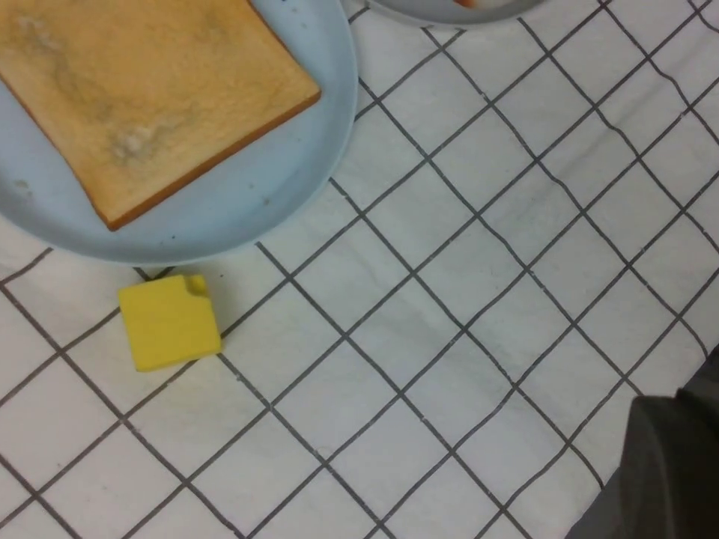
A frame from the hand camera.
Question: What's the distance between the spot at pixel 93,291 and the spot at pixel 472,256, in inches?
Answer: 7.3 in.

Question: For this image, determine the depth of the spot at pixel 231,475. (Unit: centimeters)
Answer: 31.8 cm.

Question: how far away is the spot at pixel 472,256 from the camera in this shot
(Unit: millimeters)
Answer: 355 mm.

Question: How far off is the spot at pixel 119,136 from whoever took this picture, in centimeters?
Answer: 31.5 cm.

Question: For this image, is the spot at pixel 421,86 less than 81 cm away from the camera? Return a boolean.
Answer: True

